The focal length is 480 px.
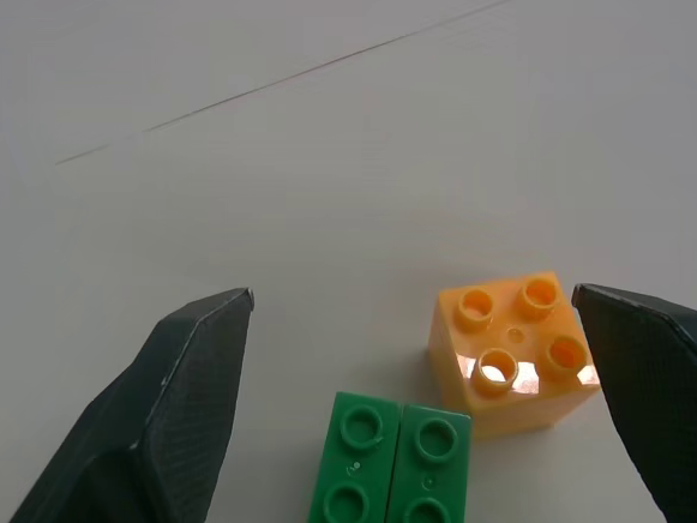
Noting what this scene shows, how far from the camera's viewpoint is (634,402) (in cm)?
7.8

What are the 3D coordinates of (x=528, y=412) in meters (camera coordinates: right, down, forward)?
(0.045, 0.038, 0.116)

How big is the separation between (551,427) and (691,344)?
0.07 meters

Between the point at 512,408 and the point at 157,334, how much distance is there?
8.3 centimetres

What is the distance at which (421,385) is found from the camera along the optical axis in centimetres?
13.9

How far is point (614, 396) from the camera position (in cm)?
8.5

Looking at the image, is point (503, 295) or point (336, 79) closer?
point (503, 295)

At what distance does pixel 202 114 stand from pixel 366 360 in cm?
15.3

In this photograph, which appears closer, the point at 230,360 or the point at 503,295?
the point at 230,360

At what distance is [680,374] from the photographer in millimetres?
67

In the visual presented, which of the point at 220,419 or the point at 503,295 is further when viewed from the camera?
the point at 503,295

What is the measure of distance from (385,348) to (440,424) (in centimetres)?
4.3

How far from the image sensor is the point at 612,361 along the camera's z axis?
0.09 m

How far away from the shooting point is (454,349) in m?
0.12

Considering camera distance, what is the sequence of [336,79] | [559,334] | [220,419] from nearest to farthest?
[220,419] → [559,334] → [336,79]

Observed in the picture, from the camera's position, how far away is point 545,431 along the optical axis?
12.9 centimetres

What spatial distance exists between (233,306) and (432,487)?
0.06m

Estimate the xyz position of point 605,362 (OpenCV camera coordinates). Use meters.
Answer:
(0.050, 0.020, 0.089)

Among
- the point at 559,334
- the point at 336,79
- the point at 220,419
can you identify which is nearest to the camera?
the point at 220,419

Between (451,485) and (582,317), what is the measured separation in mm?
45

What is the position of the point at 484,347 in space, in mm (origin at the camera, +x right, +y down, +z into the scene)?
(34, 21, 117)

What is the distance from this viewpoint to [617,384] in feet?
0.28

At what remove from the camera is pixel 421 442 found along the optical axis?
0.337ft
